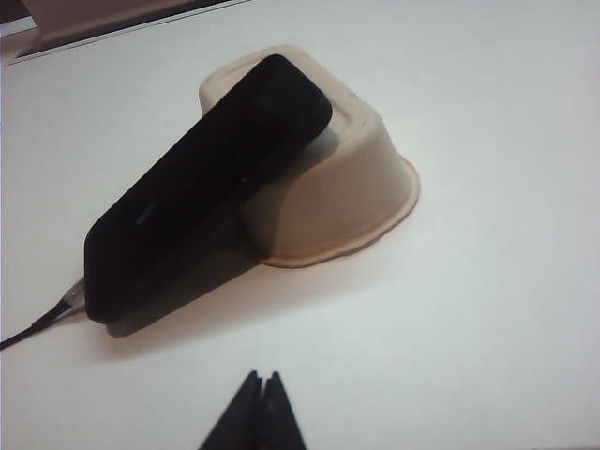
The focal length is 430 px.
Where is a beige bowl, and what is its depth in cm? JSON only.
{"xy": [349, 187], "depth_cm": 21.5}
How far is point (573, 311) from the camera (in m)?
0.179
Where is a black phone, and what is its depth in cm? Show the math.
Position in the image: (157, 229)
Edges: (86, 298), (309, 80)
Span in the image = √((309 − 86)² + (298 − 80)²) = 312 px
Actual span ≈ 16.0 cm
Depth = focal length × actual span ÷ span in the image = 430 × 16.0 ÷ 312 = 22.1 cm
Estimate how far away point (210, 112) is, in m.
0.238
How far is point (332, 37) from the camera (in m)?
0.420
